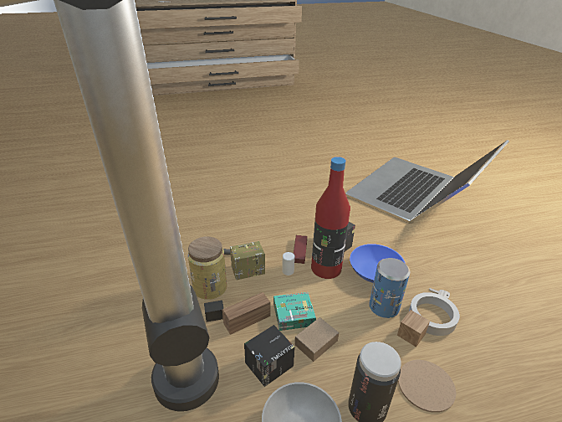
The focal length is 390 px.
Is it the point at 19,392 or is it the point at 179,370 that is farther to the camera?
the point at 19,392

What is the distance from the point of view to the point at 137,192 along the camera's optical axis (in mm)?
446

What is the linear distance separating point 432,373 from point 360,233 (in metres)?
0.433

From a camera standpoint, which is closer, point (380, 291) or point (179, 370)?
point (179, 370)

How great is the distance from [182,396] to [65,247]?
0.584 m

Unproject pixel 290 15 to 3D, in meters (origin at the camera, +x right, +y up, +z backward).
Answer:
(0.045, 0.919, -1.848)

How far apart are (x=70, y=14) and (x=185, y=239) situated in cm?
76.8

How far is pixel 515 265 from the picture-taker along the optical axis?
100.4 cm

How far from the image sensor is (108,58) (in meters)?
0.362

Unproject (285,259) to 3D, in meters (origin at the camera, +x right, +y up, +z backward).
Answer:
(0.011, -0.116, -0.930)

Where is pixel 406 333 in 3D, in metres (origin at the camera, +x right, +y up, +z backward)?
(0.254, -0.248, -0.799)

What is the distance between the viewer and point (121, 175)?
1.418 feet

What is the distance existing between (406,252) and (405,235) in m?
0.072

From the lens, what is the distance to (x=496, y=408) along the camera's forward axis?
69.9 cm

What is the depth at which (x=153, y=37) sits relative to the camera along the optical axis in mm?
1844

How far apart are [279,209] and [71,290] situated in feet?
1.940

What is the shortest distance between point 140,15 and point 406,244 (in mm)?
1466

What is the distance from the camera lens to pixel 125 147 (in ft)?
1.355

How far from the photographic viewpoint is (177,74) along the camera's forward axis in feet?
6.140

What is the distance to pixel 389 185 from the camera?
4.226ft
